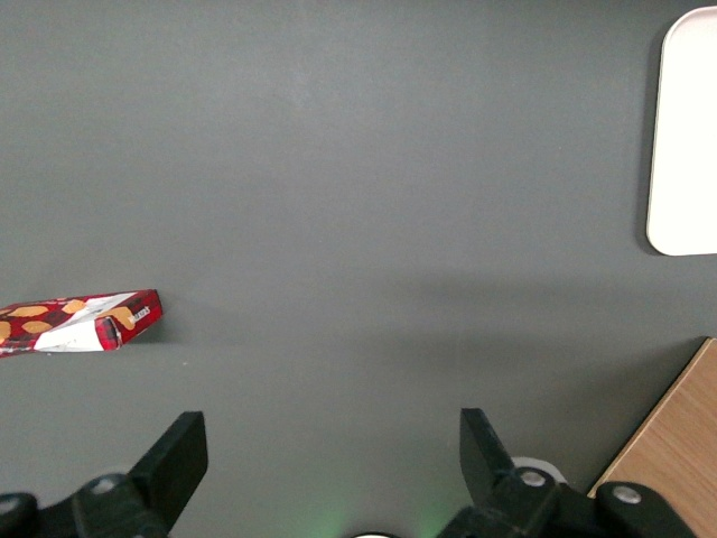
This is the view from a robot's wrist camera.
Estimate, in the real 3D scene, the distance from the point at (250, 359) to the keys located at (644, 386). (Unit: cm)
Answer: No keys in this image
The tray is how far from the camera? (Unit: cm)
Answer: About 49.5 centimetres
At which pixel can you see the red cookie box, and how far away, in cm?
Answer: (78, 323), 50.7 centimetres
